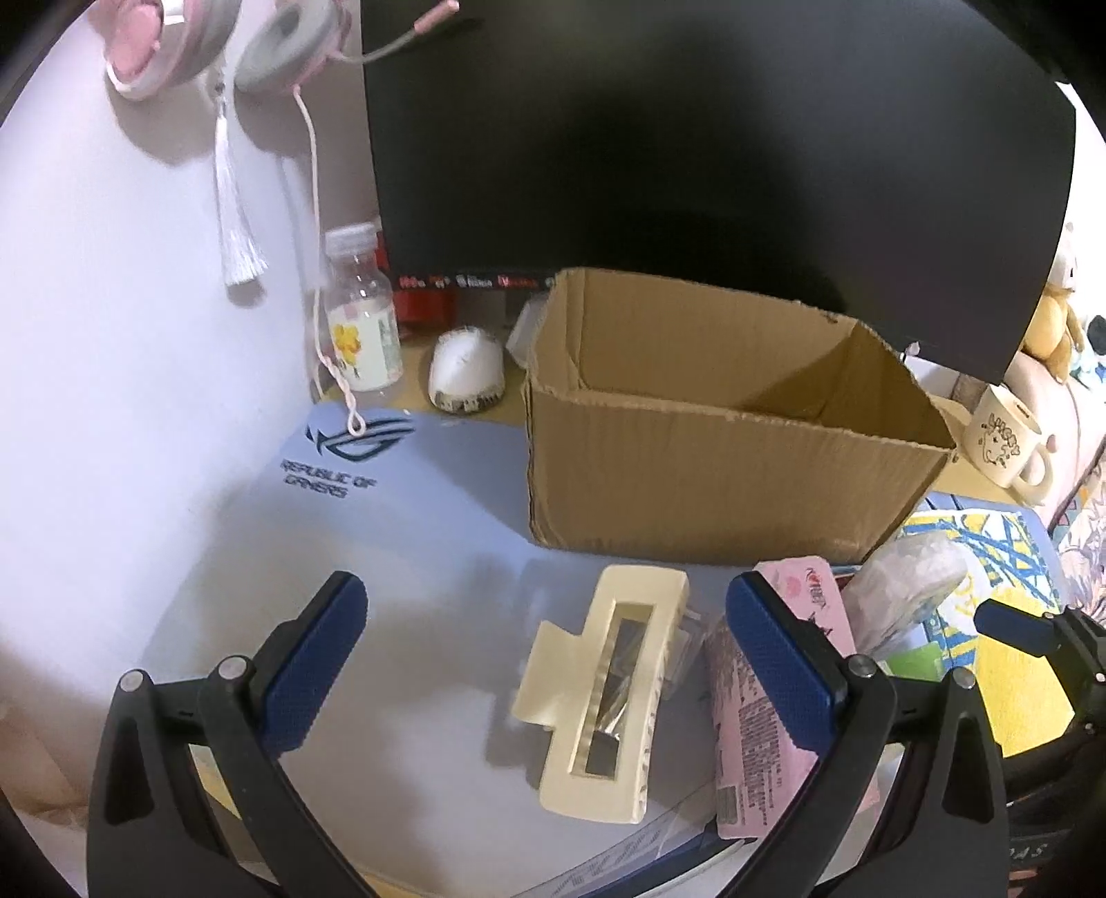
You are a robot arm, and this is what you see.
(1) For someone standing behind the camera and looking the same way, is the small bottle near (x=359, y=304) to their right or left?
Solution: left
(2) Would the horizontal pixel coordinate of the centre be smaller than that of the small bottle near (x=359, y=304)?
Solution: no
